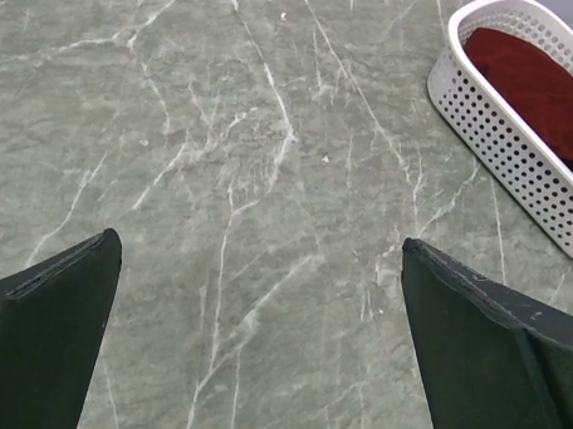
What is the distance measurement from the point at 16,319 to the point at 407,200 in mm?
456

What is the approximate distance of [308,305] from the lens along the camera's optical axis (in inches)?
16.40

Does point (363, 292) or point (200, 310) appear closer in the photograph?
point (200, 310)

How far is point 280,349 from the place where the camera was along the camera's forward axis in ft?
1.283

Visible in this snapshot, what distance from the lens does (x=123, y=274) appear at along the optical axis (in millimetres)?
373

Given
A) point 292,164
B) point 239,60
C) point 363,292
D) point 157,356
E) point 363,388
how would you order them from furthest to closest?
point 239,60
point 292,164
point 363,292
point 363,388
point 157,356

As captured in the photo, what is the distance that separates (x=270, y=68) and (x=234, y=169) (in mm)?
143

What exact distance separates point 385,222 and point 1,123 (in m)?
0.352

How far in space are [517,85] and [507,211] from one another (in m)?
0.146

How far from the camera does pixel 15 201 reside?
1.203ft

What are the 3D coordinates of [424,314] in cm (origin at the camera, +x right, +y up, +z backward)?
(3.5, -2.5, -12.7)

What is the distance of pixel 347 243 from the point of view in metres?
0.459

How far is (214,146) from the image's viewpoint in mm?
455

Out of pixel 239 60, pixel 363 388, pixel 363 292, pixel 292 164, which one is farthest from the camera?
pixel 239 60

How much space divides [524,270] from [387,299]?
18.0cm

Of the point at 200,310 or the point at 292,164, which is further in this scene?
the point at 292,164

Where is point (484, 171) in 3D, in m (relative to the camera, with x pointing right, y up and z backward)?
(0.232, 0.051, -0.577)

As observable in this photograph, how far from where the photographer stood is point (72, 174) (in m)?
0.392

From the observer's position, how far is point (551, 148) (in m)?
0.539

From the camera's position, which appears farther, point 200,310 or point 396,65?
point 396,65

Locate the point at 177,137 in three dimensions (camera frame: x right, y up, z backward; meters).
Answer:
(-0.099, 0.071, -0.445)

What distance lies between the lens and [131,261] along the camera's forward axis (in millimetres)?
379

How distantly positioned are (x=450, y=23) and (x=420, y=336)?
496mm
